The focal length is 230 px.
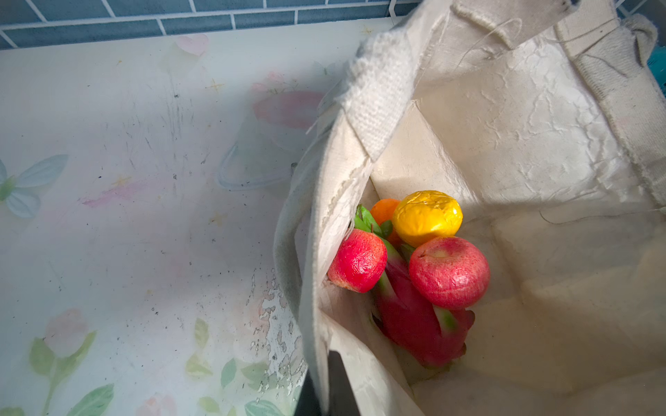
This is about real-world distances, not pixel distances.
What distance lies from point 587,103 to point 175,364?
0.434 m

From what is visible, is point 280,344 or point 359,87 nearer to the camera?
point 359,87

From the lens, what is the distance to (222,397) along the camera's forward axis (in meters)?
0.258

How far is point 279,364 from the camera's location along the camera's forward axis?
0.903ft

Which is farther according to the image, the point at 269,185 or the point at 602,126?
the point at 269,185

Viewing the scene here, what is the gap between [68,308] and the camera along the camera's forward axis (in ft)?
0.854

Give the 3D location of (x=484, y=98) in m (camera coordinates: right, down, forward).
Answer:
(0.139, -0.102, 0.205)

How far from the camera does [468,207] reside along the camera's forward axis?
28.3 centimetres

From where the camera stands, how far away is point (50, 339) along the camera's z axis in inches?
9.81

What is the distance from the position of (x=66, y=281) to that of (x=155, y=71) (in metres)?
0.305

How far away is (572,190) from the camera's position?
0.201m

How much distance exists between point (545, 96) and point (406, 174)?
0.139m

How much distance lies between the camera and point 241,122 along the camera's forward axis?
36.8 centimetres

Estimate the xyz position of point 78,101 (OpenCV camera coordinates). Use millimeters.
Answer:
(-354, -163, 334)

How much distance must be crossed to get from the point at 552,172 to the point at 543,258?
0.095 metres

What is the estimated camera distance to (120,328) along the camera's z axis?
0.859 feet

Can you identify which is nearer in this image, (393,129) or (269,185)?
(393,129)
